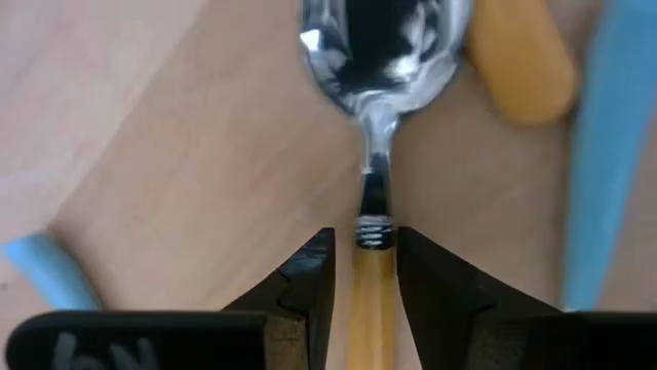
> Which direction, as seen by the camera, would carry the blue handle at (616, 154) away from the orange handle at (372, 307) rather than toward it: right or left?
right
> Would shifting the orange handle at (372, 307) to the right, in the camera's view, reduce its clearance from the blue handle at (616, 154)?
yes
